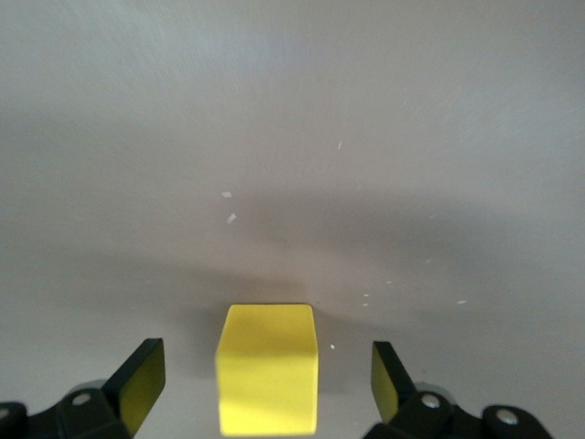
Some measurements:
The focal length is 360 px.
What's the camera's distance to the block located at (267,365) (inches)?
Approximately 6 in
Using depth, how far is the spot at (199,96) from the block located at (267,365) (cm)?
Approximately 14 cm
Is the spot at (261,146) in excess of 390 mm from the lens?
No
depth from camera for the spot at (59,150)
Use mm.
Approximately 190 mm
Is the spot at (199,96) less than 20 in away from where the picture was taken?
Yes
